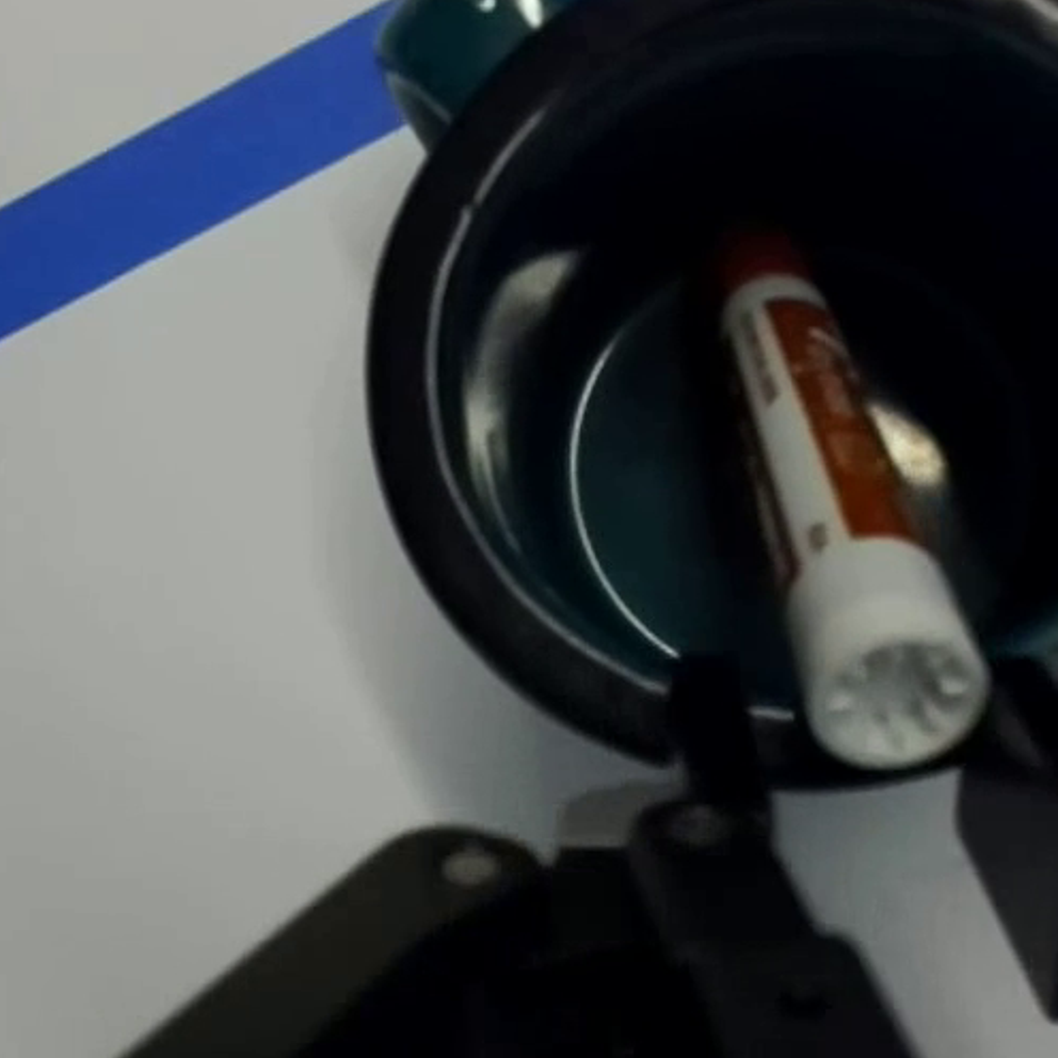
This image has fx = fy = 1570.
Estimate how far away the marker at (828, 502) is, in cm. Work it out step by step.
Real size ≈ 1.8 cm
Edge pixels: (757, 521), (912, 480)
Size in the image = √((912 − 757)² + (521 − 480)²) = 160 px
Distance from the camera = focal length × real size / size in the image = 1570 × 1.8 / 160 = 17.7 cm
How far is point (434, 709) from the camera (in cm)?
27.1
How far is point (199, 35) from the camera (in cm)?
29.1
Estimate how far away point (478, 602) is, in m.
0.182
